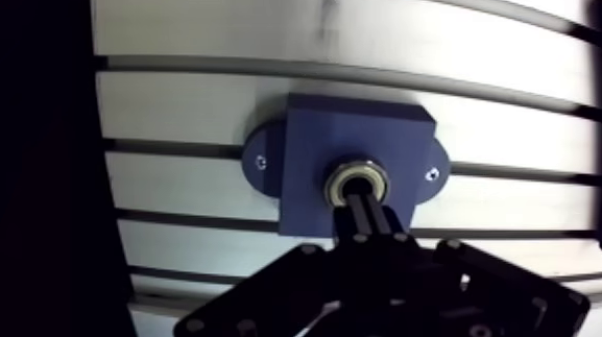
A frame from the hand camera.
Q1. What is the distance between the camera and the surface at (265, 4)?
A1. Roughly 18.5 cm.

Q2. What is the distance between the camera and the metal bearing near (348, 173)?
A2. Roughly 19.5 cm.

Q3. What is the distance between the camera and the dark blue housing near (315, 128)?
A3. Roughly 19.1 cm.

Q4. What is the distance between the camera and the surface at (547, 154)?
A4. Roughly 22.9 cm.

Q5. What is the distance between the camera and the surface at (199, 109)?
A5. Roughly 21.1 cm.

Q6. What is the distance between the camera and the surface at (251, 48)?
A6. Roughly 19.5 cm.

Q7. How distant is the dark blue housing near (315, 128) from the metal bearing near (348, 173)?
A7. Roughly 2.7 cm.

